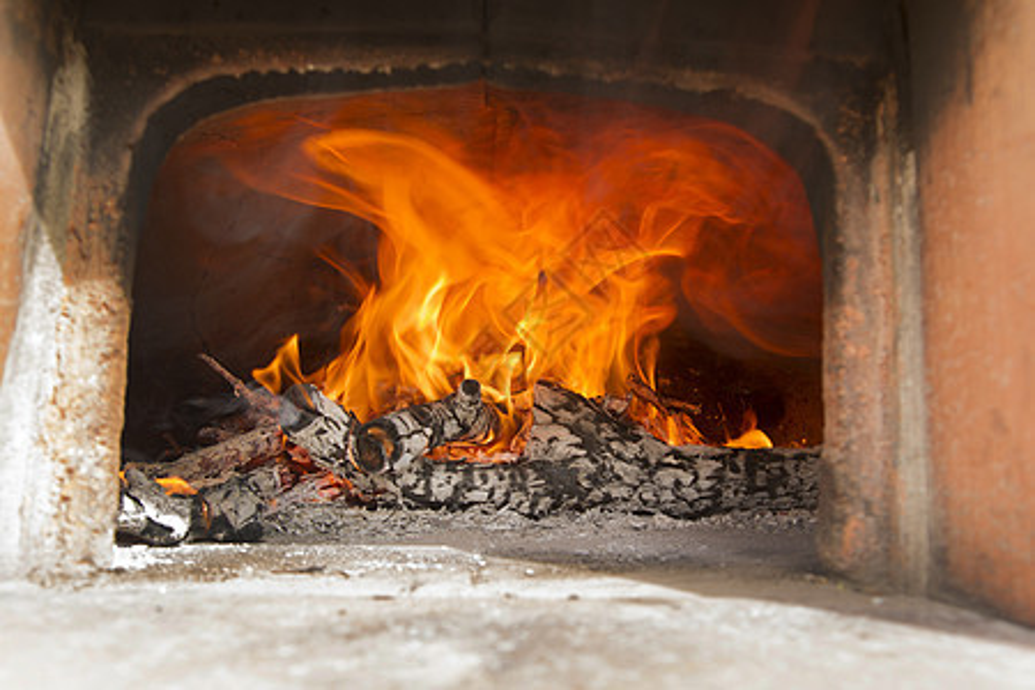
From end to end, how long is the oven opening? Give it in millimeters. 475 millimetres.
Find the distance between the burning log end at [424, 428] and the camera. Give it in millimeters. 678 millimetres.
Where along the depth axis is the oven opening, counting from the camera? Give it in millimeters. 777 millimetres.
